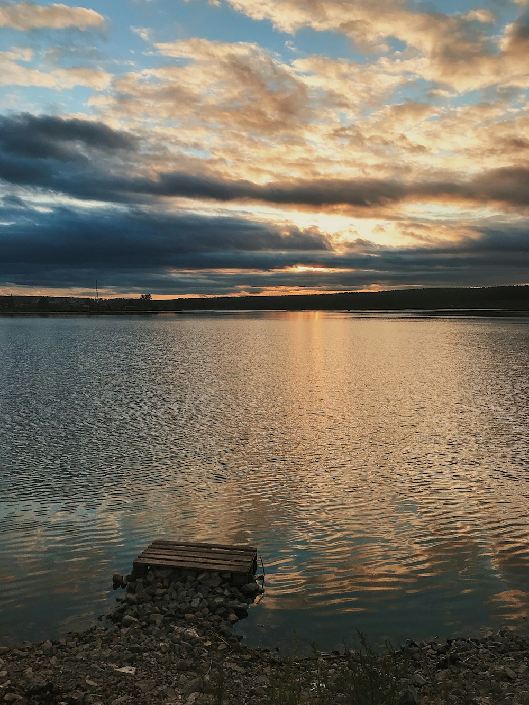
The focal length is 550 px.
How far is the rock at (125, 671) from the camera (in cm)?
821.9
